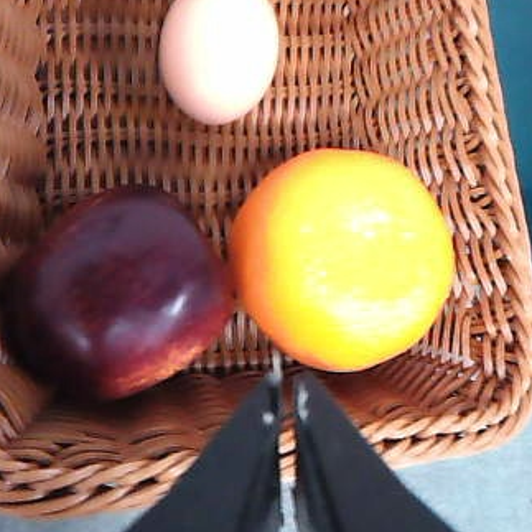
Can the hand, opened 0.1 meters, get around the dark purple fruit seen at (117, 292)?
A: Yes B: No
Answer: A
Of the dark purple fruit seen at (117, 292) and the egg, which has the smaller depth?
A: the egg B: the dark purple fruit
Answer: B
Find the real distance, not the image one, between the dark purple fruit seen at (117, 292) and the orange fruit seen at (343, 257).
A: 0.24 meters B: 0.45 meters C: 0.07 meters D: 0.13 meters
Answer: C
